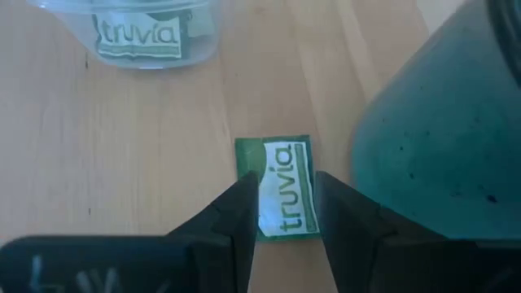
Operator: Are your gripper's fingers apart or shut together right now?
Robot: The gripper is open, with a gap between its fingers.
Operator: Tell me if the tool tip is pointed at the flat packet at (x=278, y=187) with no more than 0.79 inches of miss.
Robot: Yes.
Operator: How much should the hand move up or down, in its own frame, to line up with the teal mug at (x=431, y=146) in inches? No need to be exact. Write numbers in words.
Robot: Up by one inch.
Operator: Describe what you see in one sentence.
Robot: Dark gripper fingers are near a green and white packet on a wooden surface, with a clear container at the upper left and a teal rounded object on the right.
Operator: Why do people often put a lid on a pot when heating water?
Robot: The lid holds in heat, so the water boils sooner.
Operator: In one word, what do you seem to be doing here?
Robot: Grasping
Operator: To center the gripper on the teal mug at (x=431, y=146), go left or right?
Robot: Right.
